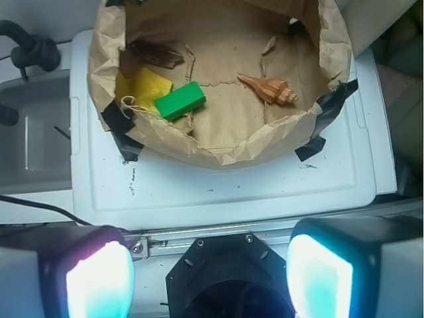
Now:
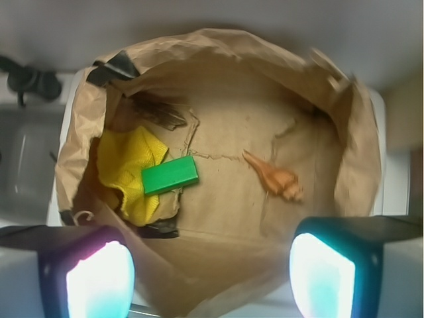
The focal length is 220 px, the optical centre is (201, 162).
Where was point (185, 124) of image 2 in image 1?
[183, 61]
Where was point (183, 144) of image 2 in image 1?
[185, 78]
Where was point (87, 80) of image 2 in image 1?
[106, 5]
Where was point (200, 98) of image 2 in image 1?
[191, 37]
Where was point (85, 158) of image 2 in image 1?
[116, 65]
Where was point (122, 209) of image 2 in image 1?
hidden
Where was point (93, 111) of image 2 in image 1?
[115, 29]
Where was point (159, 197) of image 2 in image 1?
[174, 123]
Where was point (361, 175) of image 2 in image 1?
[335, 43]
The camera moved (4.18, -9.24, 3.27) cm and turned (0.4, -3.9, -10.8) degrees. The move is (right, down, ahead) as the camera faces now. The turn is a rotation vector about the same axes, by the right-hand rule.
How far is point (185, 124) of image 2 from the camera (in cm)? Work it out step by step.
Same point in image 1: (183, 61)
Lens distortion: small
Without the rotation = (183, 61) rotated by (-0.4, 3.9, 10.8) degrees = (217, 63)
Disparity in y = 63 - 124 = -61 px
Pixels from centre = 63 - 162 = -99 px
Depth = (focal length * move down - pixels from centre * move ahead) / disparity = (220 * (-9.24) - (-99) * 3.27) / (-61) = (-2032.8 - (-323.73)) / (-61) = -1709.07 / (-61) = 28.0 cm
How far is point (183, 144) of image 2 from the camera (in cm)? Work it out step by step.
Same point in image 1: (185, 78)
Lens distortion: small
Without the rotation = (185, 78) rotated by (-0.4, 3.9, 10.8) degrees = (216, 80)
Disparity in y = 80 - 144 = -64 px
Pixels from centre = 80 - 162 = -82 px
Depth = (focal length * move down - pixels from centre * move ahead) / disparity = (220 * (-9.24) - (-82) * 3.27) / (-64) = (-2032.8 - (-268.14)) / (-64) = -1764.66 / (-64) = 27.6 cm
